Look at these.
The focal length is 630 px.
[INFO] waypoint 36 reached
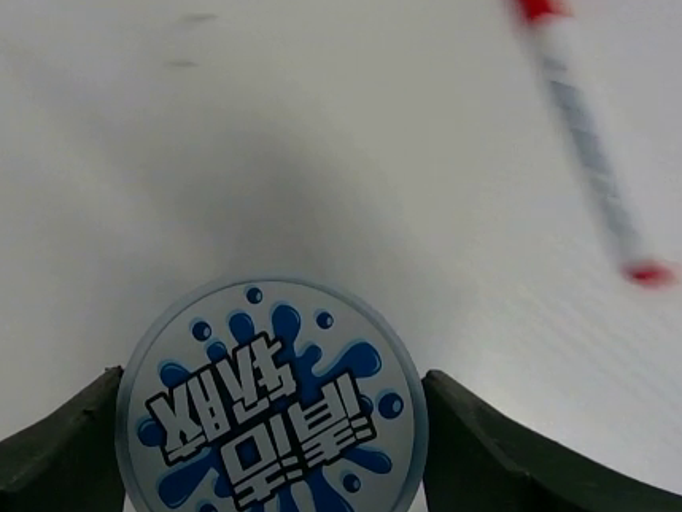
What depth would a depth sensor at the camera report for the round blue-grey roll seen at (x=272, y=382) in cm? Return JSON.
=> {"value_cm": 11.8}
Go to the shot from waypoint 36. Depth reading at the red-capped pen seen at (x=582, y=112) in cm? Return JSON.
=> {"value_cm": 22.0}
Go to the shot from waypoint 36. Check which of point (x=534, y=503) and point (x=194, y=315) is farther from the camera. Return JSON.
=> {"value": "point (x=194, y=315)"}
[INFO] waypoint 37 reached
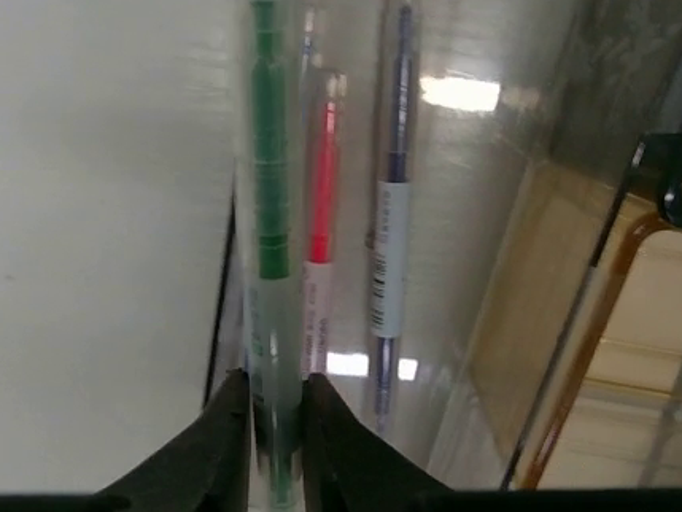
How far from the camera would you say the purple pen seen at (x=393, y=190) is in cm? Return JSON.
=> {"value_cm": 18.6}
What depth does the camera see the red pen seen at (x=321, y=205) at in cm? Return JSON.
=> {"value_cm": 18.5}
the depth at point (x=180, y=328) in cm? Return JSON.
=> {"value_cm": 20.5}
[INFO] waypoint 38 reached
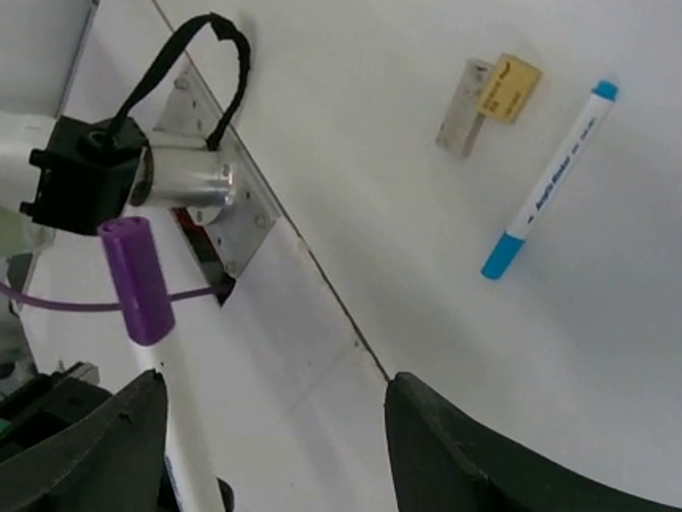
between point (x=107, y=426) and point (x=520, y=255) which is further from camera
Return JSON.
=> {"value": "point (x=520, y=255)"}
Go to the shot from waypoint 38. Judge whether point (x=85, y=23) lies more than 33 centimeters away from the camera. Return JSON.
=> {"value": true}
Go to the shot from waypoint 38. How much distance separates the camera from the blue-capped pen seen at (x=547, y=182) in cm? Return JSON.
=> {"value_cm": 35.3}
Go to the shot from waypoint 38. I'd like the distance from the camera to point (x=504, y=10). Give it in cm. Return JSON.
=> {"value_cm": 37.5}
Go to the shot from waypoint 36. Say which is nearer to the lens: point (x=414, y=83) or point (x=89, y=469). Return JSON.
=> {"value": "point (x=89, y=469)"}
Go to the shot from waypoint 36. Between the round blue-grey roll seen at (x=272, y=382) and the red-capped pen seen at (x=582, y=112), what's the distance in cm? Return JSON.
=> {"value_cm": 15.7}
